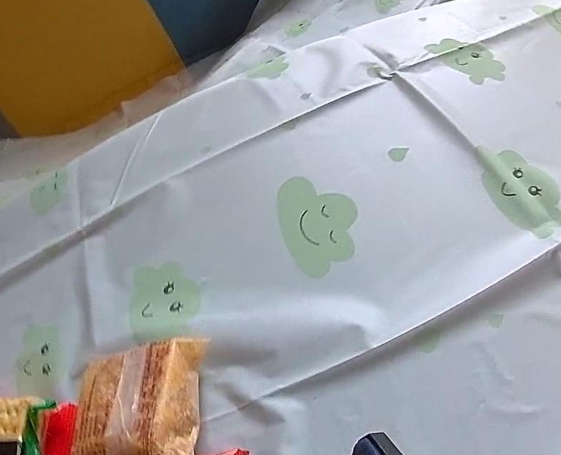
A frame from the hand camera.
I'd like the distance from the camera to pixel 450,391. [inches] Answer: From the viewpoint of this photo, pixel 450,391 is 6.7 inches away.
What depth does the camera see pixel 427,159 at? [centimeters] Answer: Relative to the camera, pixel 427,159 sits at a depth of 24.8 centimeters.
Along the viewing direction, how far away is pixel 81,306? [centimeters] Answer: In this image, the depth of pixel 81,306 is roughly 25.0 centimeters.
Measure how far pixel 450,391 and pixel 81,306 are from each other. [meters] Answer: The vector from pixel 450,391 to pixel 81,306 has a length of 0.218 meters.
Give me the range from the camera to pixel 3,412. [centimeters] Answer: Pixel 3,412 lies at roughly 17.8 centimeters from the camera.
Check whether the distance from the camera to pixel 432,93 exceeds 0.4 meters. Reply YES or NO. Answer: NO
